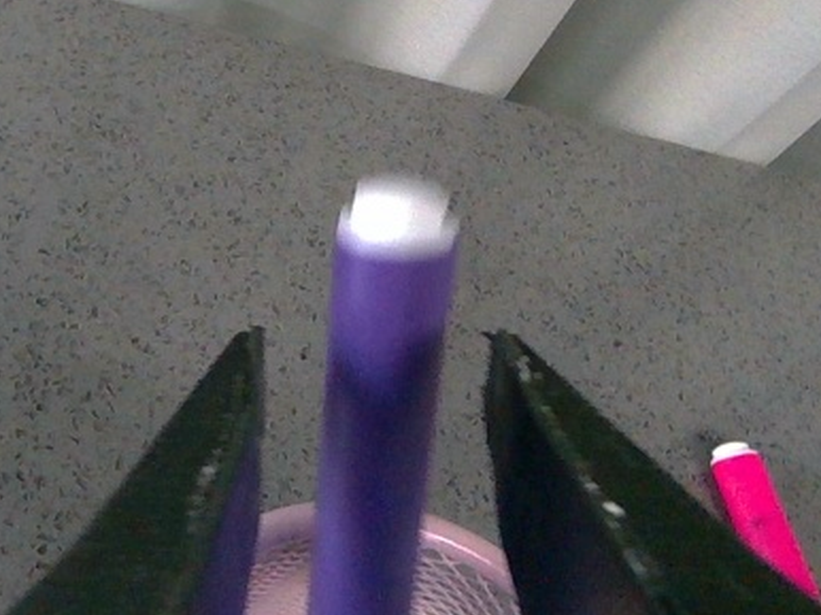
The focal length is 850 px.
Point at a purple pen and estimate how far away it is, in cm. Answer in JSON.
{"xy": [383, 505], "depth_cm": 9.4}
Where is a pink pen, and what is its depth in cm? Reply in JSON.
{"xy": [751, 503], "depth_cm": 26.9}
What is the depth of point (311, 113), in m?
0.34
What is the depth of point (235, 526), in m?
0.08
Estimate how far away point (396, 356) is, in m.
0.09
